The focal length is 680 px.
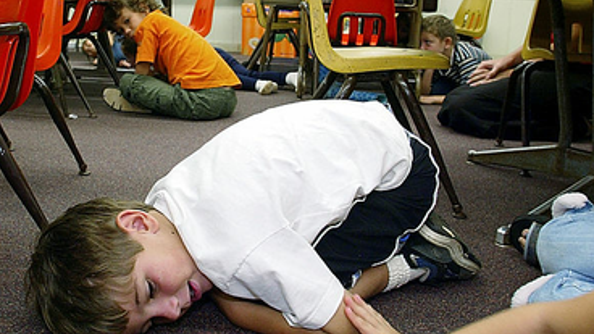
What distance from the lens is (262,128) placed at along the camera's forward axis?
3.65ft

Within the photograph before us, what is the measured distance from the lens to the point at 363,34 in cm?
326

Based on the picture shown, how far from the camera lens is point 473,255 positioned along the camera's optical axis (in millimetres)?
1424

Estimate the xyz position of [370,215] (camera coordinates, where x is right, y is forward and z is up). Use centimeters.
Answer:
(13, 125, -8)

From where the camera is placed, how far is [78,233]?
0.95 meters

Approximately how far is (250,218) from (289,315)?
0.55ft

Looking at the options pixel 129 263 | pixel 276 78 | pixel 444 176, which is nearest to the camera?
pixel 129 263

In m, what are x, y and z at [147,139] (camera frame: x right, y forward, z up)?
(-0.59, 2.63, 0.11)

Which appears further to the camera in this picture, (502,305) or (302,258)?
(502,305)

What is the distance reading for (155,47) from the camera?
318 cm

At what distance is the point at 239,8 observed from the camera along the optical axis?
18.9 ft

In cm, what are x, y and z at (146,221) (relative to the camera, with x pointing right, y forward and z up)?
(-23, 102, -8)

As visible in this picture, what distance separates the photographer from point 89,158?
226cm

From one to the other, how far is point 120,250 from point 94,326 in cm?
12

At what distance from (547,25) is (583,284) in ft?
5.63

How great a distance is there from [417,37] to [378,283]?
2707mm

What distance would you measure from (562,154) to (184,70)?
1680 mm

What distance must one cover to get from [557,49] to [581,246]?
792mm

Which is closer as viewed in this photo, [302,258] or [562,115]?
[302,258]

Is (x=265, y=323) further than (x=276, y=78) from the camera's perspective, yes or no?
No

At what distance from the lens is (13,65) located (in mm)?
1074

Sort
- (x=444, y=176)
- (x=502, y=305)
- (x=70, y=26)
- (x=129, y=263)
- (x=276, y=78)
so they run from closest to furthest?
(x=129, y=263), (x=502, y=305), (x=444, y=176), (x=70, y=26), (x=276, y=78)

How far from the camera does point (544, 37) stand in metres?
2.71
